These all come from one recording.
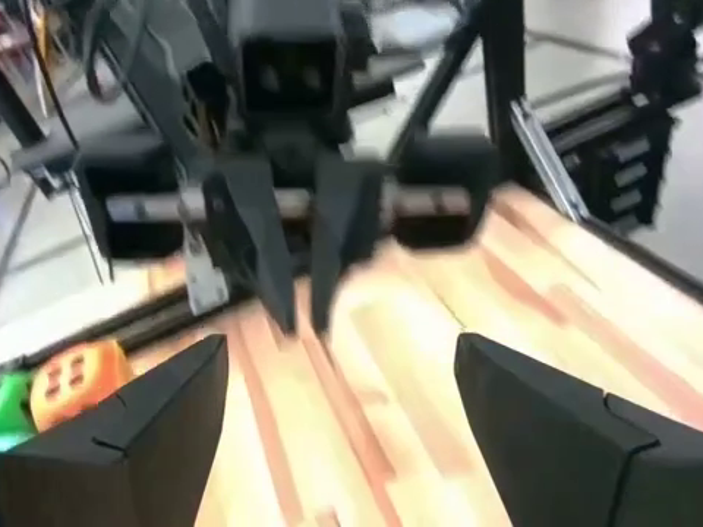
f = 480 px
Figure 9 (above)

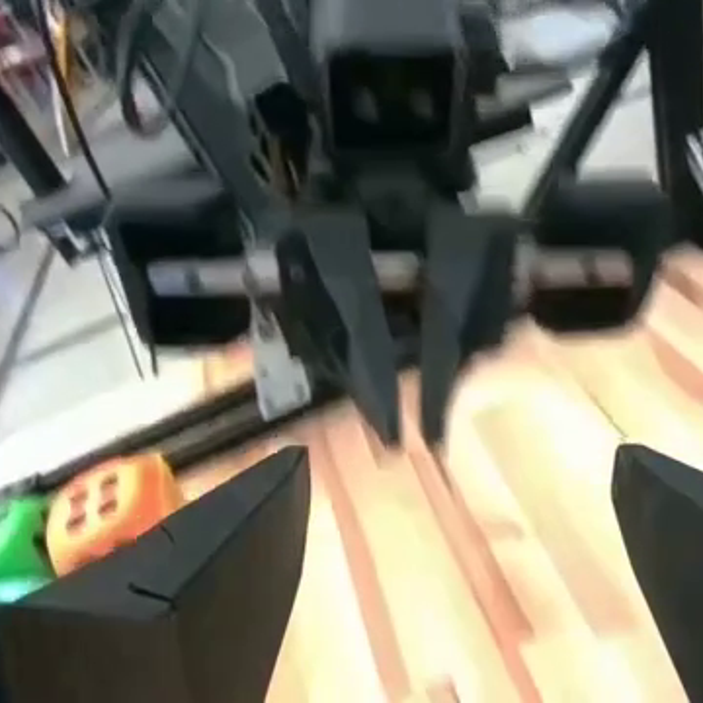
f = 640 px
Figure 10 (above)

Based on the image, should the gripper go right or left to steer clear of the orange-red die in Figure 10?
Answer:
right
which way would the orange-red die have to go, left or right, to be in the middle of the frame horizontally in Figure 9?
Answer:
right
